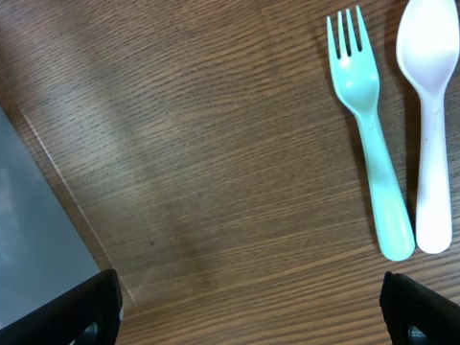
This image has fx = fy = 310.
**Is the fork at x=354, y=71's pixel column index in the image higher than the white spoon at x=428, y=30's?
1. no
2. yes**
1

**If this image were rotated 180 degrees, which side of the gripper would the fork at x=354, y=71 be on, left or right?
1. left
2. right**
1

**From the wrist camera's view, if the gripper slides left, is it moving away from or toward the white spoon at x=428, y=30?
1. away from
2. toward**
1

